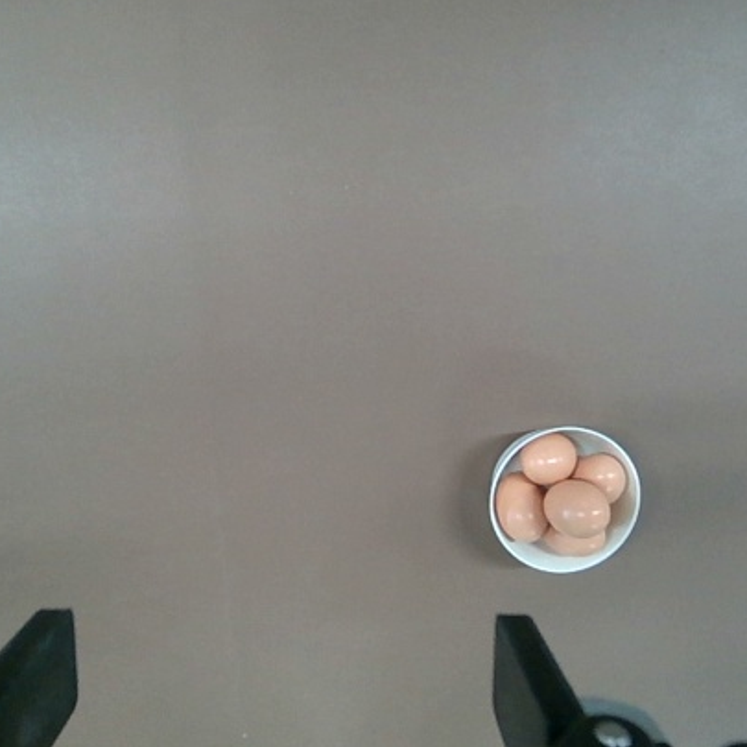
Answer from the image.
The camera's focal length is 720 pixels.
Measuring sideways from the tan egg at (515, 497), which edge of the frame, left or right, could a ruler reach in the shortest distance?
Right
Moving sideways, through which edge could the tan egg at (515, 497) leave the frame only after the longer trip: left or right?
Left
